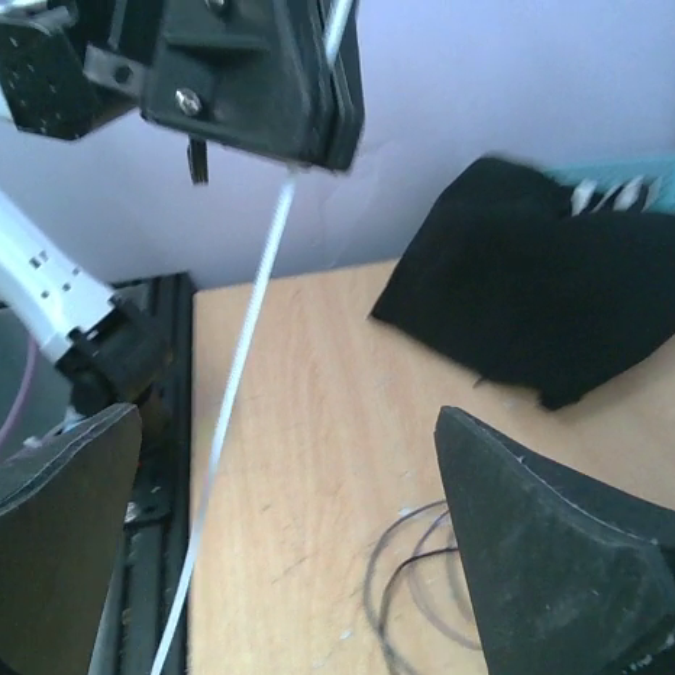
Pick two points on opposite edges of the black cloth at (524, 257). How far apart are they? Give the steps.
True span ≈ 28.0 cm
Edges: (431, 210), (672, 333)
Span in pixels = √((672 − 431)² + (333 − 210)²) = 271 px
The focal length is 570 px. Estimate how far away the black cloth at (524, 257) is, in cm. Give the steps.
Depth = focal length × true span ÷ span in pixels = 570 × 28.0 ÷ 271 = 58.9 cm
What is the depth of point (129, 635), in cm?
42.3
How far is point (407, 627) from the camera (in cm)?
40.5
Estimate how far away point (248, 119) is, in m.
0.129
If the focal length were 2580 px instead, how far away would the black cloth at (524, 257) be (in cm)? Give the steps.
Depth = focal length × true span ÷ span in pixels = 2580 × 28.0 ÷ 271 = 266.6 cm
